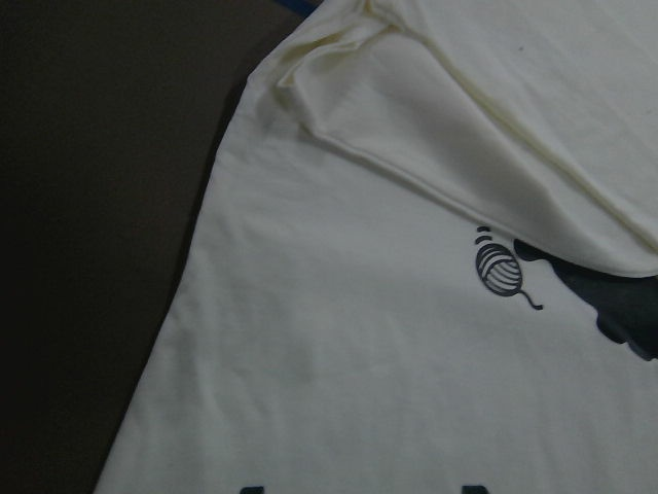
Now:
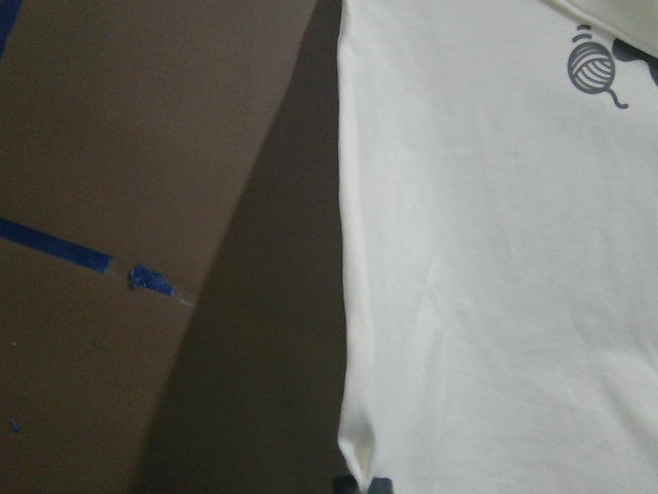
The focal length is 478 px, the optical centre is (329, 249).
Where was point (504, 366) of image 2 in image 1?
out of view
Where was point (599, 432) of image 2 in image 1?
out of view
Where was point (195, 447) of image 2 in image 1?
out of view
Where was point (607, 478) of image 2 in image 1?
out of view
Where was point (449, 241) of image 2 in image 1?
out of view
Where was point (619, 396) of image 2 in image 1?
out of view
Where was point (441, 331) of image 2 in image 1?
out of view
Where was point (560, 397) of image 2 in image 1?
out of view
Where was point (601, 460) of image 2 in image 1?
out of view
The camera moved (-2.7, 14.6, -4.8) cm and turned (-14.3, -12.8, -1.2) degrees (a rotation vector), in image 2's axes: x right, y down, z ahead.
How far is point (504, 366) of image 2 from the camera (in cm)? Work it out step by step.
Match in image 1: out of view, so can't triangulate
Depth: about 27.7 cm
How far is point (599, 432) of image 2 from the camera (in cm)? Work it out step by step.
Match in image 1: out of view, so can't triangulate
Depth: about 29.4 cm
